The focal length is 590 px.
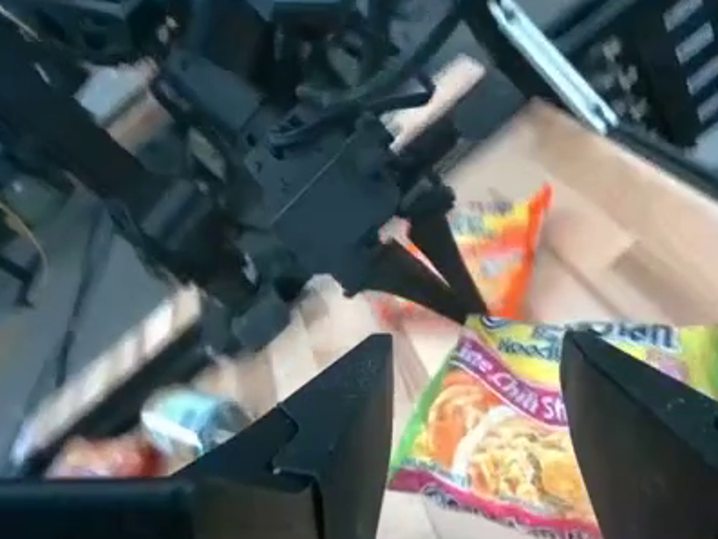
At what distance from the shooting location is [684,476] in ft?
0.203

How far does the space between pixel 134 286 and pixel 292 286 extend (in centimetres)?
313.2

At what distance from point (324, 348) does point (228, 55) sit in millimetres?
330

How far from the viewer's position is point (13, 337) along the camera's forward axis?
388.7cm

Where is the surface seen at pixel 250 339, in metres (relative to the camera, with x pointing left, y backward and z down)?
(0.053, -0.303, 0.035)

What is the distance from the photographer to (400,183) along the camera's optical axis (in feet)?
0.927

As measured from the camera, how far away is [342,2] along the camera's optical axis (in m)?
0.220

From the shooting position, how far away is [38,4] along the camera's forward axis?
273 millimetres

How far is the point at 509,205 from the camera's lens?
0.459 metres

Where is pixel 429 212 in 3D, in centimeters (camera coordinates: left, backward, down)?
(-3.5, -28.1, -2.8)

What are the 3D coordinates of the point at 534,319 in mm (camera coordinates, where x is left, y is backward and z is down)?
(-125, -406, 35)

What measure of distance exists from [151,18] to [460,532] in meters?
0.315

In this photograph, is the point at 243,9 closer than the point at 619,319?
Yes

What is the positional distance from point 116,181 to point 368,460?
1.616ft

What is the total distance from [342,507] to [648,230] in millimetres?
384

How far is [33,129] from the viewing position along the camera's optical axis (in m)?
0.477

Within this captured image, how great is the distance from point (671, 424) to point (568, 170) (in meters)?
0.446

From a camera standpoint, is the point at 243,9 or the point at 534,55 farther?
the point at 534,55

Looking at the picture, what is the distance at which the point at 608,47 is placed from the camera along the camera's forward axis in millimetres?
563

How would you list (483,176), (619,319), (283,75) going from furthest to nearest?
(483,176) > (619,319) > (283,75)

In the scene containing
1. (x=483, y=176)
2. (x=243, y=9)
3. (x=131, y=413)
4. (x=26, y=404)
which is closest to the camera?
(x=243, y=9)

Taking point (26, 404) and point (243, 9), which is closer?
point (243, 9)

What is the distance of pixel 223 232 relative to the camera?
0.582 metres
